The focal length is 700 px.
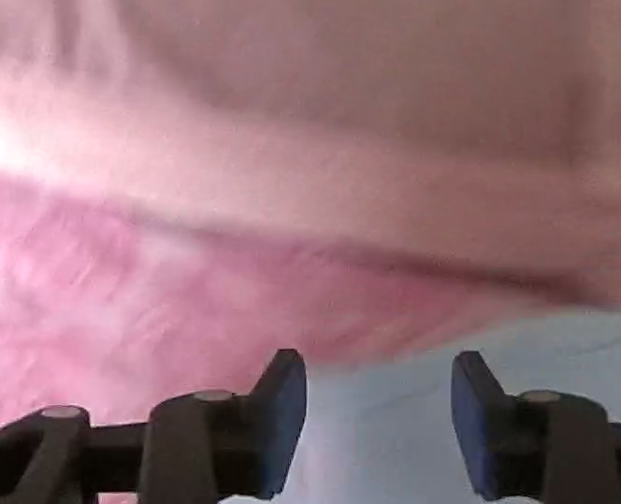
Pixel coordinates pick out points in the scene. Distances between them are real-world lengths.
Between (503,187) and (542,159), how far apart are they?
0.04 meters

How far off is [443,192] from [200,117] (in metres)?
0.16

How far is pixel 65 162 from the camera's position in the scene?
0.46m

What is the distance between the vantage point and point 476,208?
461 millimetres

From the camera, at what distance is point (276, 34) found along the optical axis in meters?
0.45

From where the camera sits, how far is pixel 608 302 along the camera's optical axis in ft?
1.67

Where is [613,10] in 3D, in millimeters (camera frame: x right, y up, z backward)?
(249, 200, -529)

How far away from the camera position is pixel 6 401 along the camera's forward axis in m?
0.38

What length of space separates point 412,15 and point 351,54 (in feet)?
0.20

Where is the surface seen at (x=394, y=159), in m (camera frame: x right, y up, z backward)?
(0.053, 0.059, -0.447)

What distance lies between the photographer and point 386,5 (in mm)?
475

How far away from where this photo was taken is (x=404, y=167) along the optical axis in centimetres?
44.9

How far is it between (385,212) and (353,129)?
0.06 metres

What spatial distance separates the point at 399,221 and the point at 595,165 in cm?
14.2

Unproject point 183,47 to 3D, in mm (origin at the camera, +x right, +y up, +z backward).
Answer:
(-83, 130, -438)

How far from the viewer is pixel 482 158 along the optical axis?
1.483 ft

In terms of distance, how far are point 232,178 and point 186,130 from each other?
0.04m

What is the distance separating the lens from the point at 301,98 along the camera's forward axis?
0.44 metres
